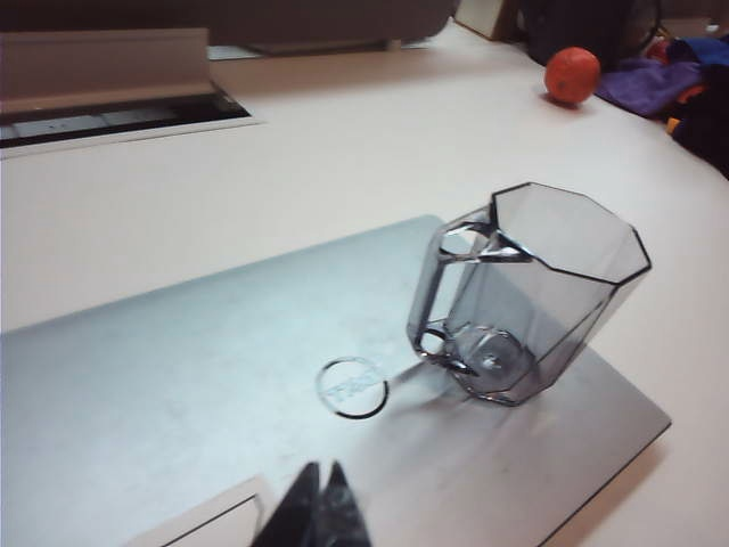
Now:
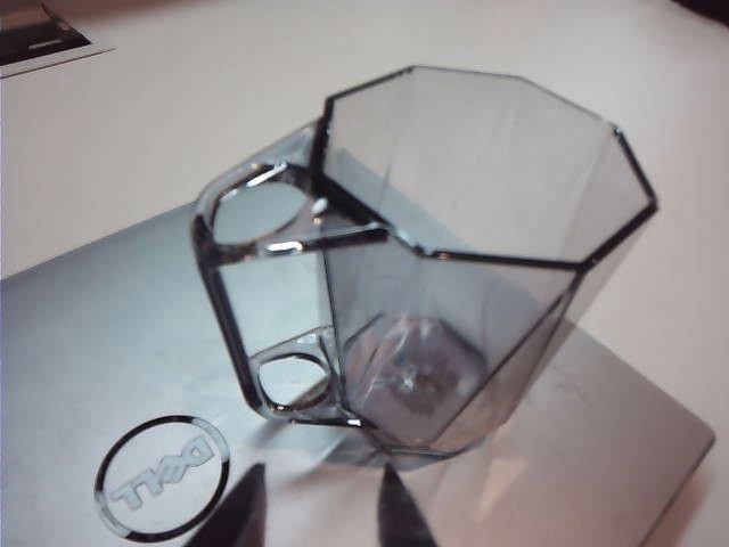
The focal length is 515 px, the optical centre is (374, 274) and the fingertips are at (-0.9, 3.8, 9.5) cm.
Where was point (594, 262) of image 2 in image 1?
[621, 284]
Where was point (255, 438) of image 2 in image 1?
[399, 378]
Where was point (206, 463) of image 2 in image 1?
[376, 384]
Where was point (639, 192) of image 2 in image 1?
[643, 258]
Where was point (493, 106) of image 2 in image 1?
[569, 207]
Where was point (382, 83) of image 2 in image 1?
[516, 189]
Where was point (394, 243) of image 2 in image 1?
[536, 262]
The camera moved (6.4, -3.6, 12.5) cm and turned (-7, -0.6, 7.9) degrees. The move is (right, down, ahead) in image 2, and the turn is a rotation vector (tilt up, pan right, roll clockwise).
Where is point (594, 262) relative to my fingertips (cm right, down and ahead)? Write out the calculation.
Match in image 1: (621, 284)
Lens distortion: small
Corrected for the turn = (621, 284) rotated by (7, 0.6, -7.9) degrees = (625, 186)
Disparity in y = 186 − 262 = -76 px
Pixels from centre = 186 − 274 = -88 px
Depth = (focal length × move down − pixels from centre × move ahead) ÷ disparity = (515 × (-3.6) − (-88) × 12.5) ÷ (-76) = (-1854 − (-1100)) ÷ (-76) = -754 ÷ (-76) = 9.9 cm
Right of the camera = (x − centre x) × depth ÷ focal length = (594 − 374) × 9.9 ÷ 515 = 4.2 cm
Down from the camera = (y − centre y) × depth ÷ focal length = (262 − 274) × 9.9 ÷ 515 = -0.2 cm
Offset = (right, down, depth) − fingertips = (4.2, -0.2, 9.9) − (-0.9, 3.8, 9.5) = (5.1, -4.0, 0.4) cm
Between the fingers? no
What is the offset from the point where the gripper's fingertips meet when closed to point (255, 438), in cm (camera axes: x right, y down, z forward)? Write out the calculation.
Match in image 1: (399, 378)
Lens distortion: small
Corrected for the turn = (399, 378) rotated by (7, 0.6, -7.9) degrees = (413, 309)
Disparity in x = 413 − 255 = 158 px
Pixels from centre = 413 − 374 = 39 px
Depth = (focal length × move right − pixels from centre × move ahead) ÷ disparity = (515 × 6.4 − 39 × 12.5) ÷ 158 = (3296 − 487.5) ÷ 158 = 2808.5 ÷ 158 = 17.8 cm
Right of the camera = (x − centre x) × depth ÷ focal length = (255 − 374) × 17.8 ÷ 515 = -4.1 cm
Down from the camera = (y − centre y) × depth ÷ focal length = (438 − 274) × 17.8 ÷ 515 = 5.7 cm
Offset = (right, down, depth) − fingertips = (-4.1, 5.7, 17.8) − (-0.9, 3.8, 9.5) = (-3.2, 1.9, 8.3) cm
Between the fingers? no
